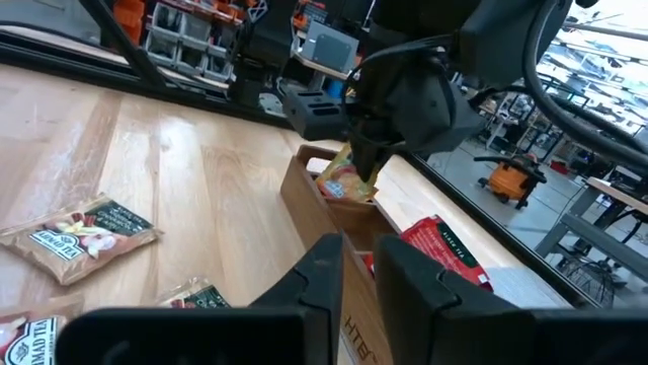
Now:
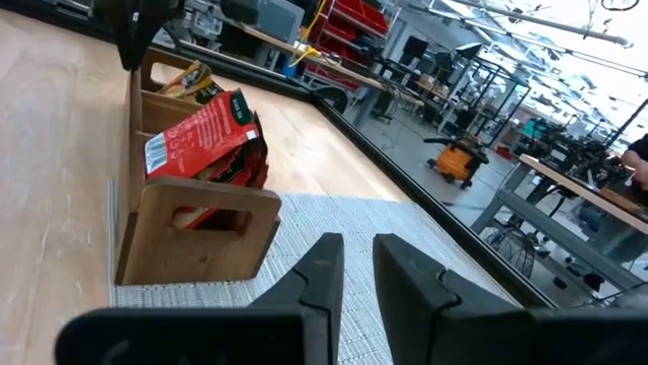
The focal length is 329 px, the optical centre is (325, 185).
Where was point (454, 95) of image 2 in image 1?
[502, 109]
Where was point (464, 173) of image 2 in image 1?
[519, 193]
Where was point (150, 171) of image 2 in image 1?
hidden
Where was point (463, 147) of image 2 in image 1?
[518, 166]
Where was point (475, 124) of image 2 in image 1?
[526, 137]
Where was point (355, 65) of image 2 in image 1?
hidden
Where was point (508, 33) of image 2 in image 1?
[562, 44]
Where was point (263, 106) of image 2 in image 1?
hidden
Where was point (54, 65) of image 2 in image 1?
[223, 157]
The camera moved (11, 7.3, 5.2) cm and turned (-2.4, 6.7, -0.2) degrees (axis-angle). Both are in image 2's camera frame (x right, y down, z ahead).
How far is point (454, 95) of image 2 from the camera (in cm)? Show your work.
Same point in image 1: (502, 109)
Lens distortion: small
With the camera's turn undone = (502, 109) rotated by (2.4, -6.7, 0.2) degrees = (457, 99)
Disparity in y = 99 - 95 = 4 px, too small to triangulate
Depth by eye ~ 423.1 cm
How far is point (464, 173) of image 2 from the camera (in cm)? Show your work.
Same point in image 1: (519, 193)
Lens distortion: small
With the camera's turn undone = (519, 193) rotated by (2.4, -6.7, 0.2) degrees = (470, 180)
Disparity in y = 180 - 173 = 7 px, too small to triangulate
Depth by eye ~ 367.2 cm
